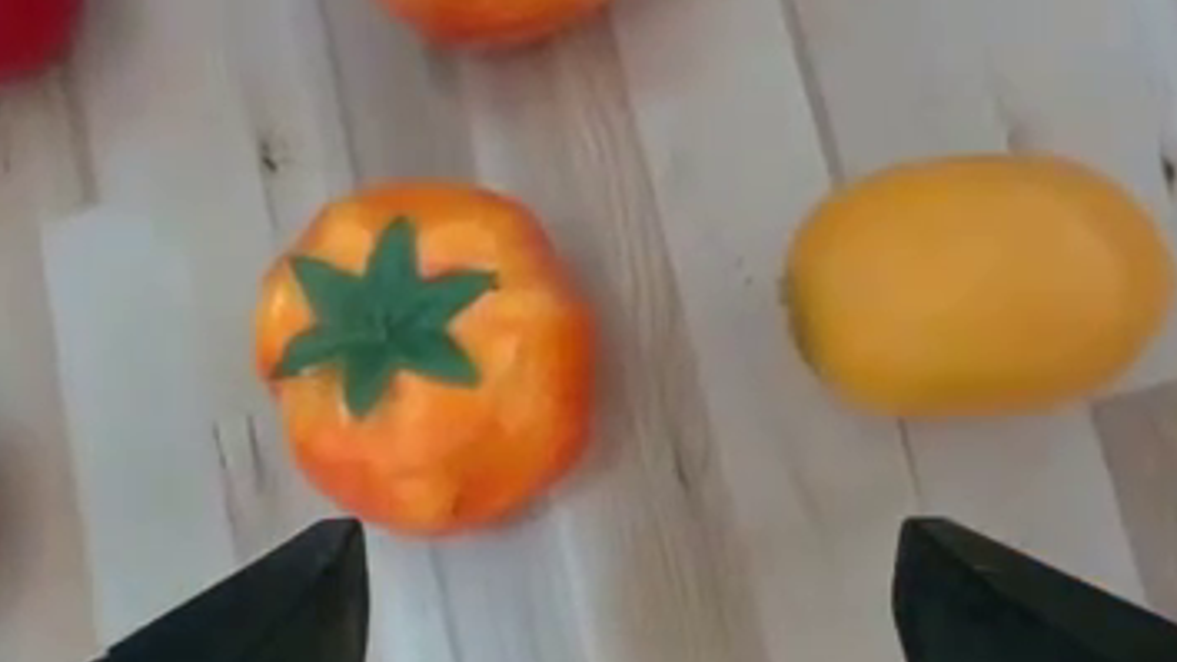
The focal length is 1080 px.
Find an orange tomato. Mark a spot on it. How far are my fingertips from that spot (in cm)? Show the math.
Where the fingertips would meet: at (632, 576), depth ≈ 11.0 cm
Orange tomato: at (427, 354), depth ≈ 22.4 cm
Ahead = object depth − fingertip depth = 22.4 − 11.0 = 11.4 cm
Right of the fingertips ≈ -3.2 cm
Down from the fingertips ≈ -2.6 cm
Total distance = √(ahead² + right² + down²) = √(11.4² + (-3.2)² + (-2.6)²) = 12.1 cm
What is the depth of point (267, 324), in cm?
23.7
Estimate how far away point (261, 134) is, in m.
0.305
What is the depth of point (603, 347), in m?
0.280
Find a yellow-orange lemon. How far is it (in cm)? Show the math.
Pixel: (979, 287)
Opposite edges: (783, 284), (1175, 284)
Apparent size = 1175 − 783 = 392 px
Physical size ≈ 7.8 cm
Depth = focal length × physical size / apparent size = 1080 × 7.8 / 392 = 21.5 cm
